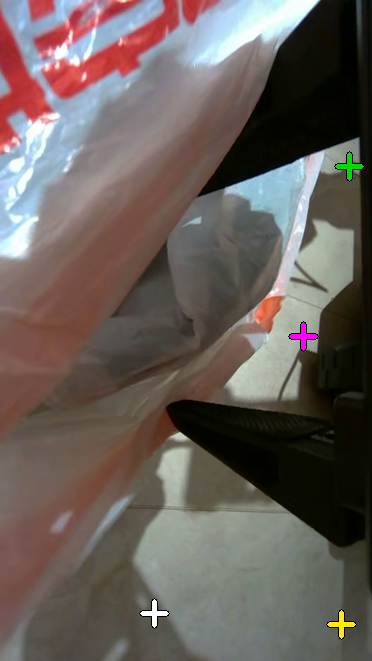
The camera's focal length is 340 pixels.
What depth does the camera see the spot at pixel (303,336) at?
20.6 inches
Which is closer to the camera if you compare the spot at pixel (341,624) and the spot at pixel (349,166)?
the spot at pixel (341,624)
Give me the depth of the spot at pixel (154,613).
14.2 inches
